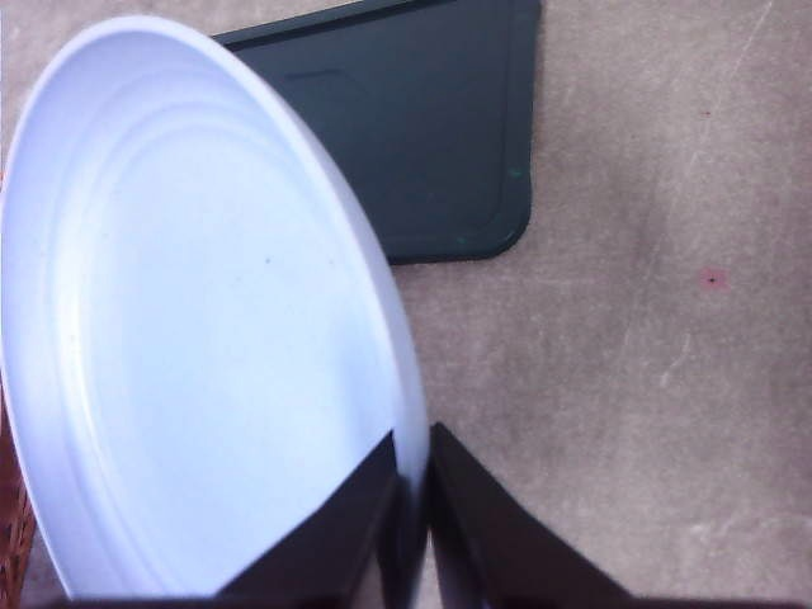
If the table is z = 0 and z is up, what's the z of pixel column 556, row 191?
Relative to the table, the height of pixel column 556, row 191 is 0 mm.
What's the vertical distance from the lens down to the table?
The camera is 246 mm above the table.
